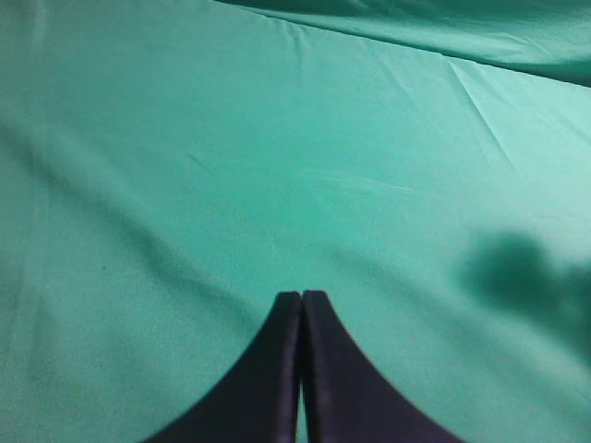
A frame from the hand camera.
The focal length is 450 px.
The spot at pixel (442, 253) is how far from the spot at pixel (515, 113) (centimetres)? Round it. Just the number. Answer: 25
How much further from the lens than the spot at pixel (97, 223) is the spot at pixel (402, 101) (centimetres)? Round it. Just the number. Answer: 17
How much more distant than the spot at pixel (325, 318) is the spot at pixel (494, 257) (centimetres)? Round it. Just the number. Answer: 24
